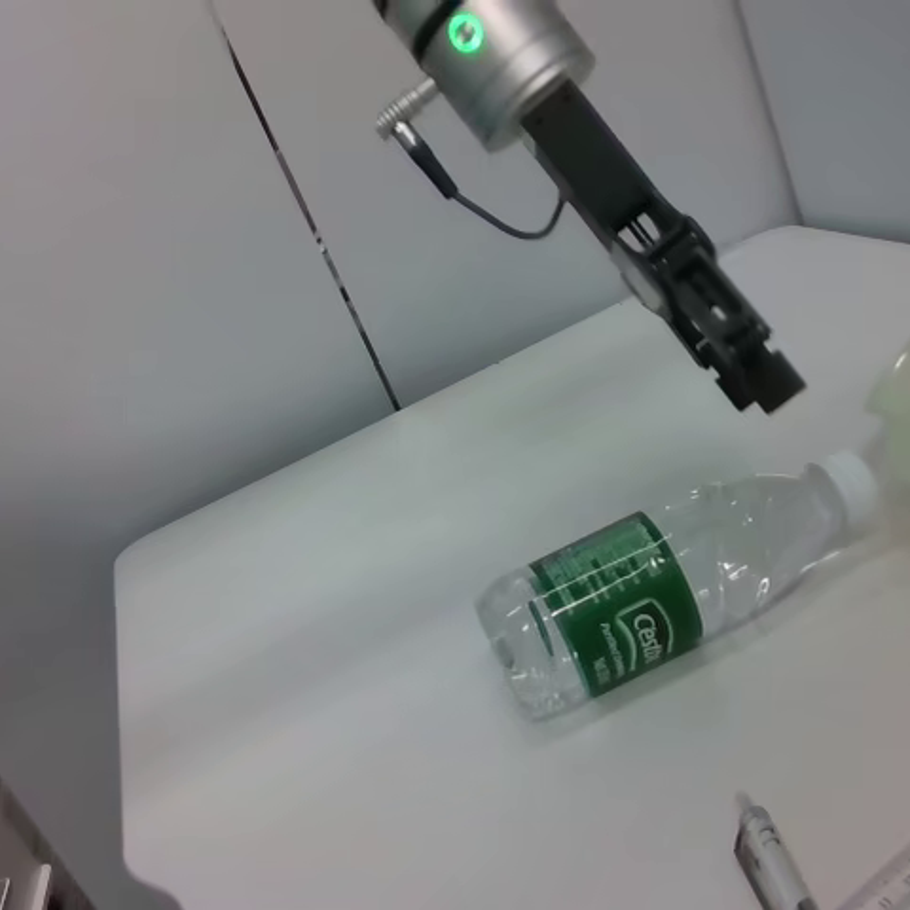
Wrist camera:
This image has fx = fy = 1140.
Which one's further back, the bottle near 626,598 or the pen near 774,876? Answer in a sentence.
In terms of distance to the camera, between the bottle near 626,598 and the pen near 774,876 the larger belongs to the bottle.
Please tell me how long the bottle near 626,598 is. Answer in a sentence.
Tip to tip, the bottle near 626,598 measures about 17.7 cm.
Tell me how wide the bottle near 626,598 is. Answer in a sentence.
Side to side, the width of the bottle near 626,598 is about 5.7 cm.
